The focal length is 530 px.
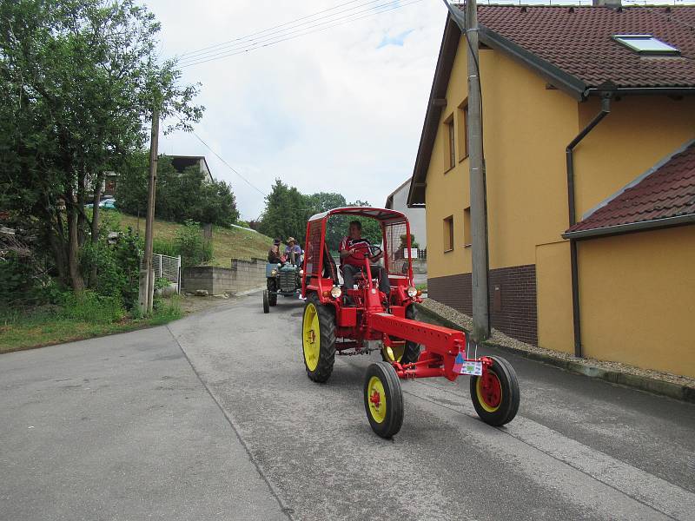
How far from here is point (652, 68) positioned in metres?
8.98

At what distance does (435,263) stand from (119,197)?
799 inches

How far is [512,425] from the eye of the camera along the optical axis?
5281mm

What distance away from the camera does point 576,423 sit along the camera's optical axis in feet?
17.8

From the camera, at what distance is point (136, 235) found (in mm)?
15695

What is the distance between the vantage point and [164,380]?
734cm

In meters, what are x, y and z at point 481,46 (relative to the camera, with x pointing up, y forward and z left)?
(4.77, 11.91, -2.99)

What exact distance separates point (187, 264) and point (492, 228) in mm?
13165

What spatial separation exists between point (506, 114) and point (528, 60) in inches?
67.9

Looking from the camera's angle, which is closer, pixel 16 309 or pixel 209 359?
pixel 209 359

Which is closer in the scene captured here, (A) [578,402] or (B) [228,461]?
(B) [228,461]

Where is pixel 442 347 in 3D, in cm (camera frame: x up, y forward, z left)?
(-79, 483, -86)

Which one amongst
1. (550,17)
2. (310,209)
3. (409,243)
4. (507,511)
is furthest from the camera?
(310,209)

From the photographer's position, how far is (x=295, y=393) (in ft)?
21.3

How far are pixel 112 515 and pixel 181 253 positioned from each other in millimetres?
18680

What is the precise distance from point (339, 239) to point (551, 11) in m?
8.97

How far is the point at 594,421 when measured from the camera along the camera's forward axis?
550 cm

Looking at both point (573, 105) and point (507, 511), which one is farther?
point (573, 105)

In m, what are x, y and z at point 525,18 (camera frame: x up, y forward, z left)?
(5.63, 12.45, -4.13)

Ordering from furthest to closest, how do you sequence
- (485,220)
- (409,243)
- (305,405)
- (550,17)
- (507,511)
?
(550,17) → (485,220) → (409,243) → (305,405) → (507,511)

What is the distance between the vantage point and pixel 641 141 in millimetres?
8695

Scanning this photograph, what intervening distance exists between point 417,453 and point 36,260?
520 inches

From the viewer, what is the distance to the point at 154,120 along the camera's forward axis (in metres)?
14.3
